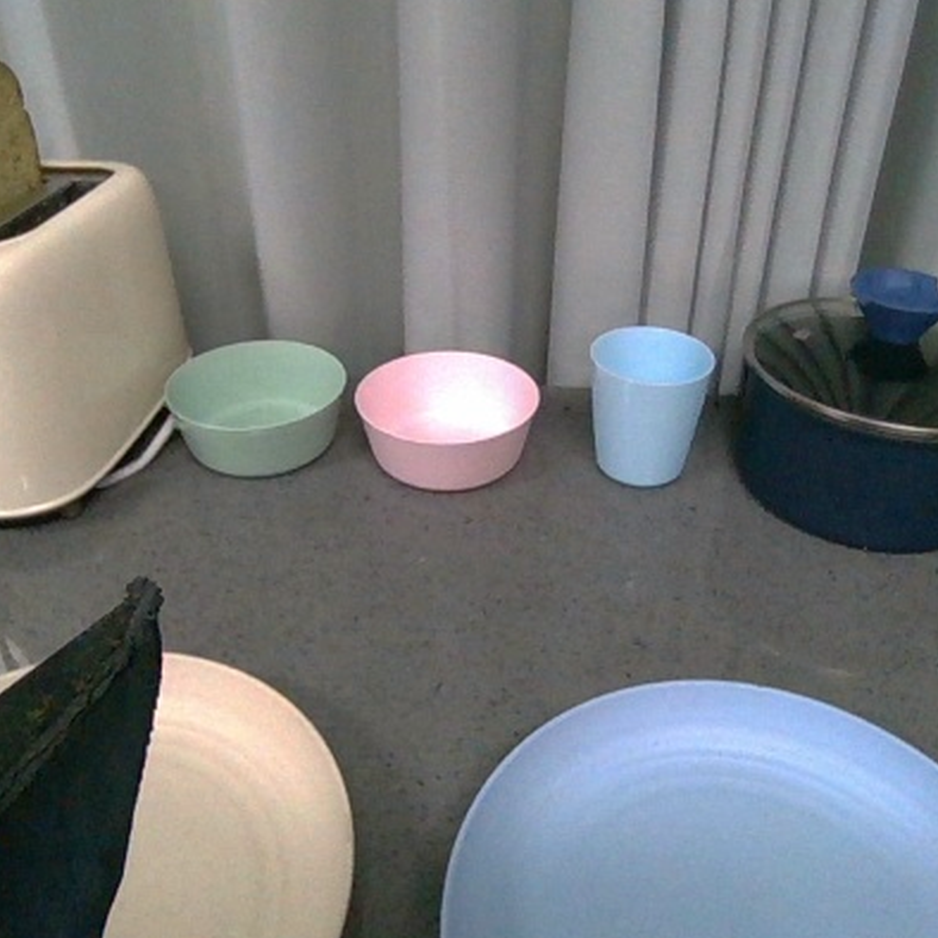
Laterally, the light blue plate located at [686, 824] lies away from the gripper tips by 3.2 inches to the right.
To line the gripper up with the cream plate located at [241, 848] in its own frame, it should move 3.8 inches to the left and 10.3 inches down.
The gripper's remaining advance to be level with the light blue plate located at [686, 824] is 6.9 inches.
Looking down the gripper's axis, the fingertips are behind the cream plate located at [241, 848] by 6.2 inches.
